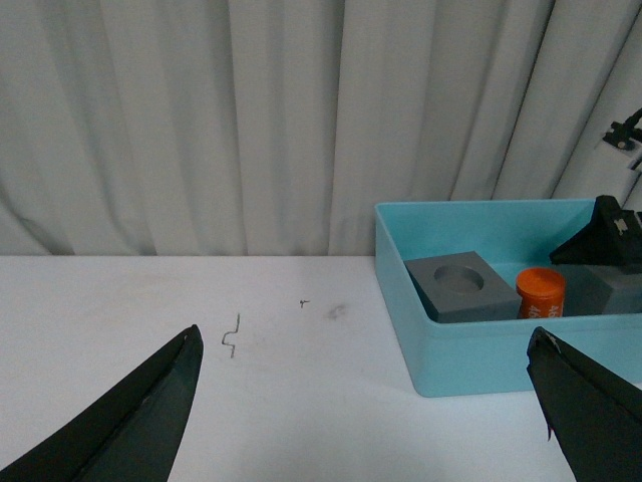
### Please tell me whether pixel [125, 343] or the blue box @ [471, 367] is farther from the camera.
Pixel [125, 343]

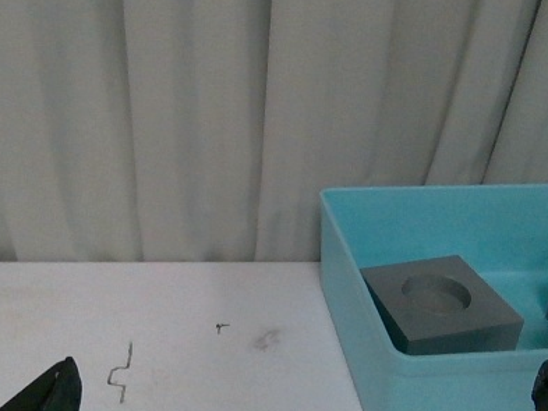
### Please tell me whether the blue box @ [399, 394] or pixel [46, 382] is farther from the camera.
The blue box @ [399, 394]

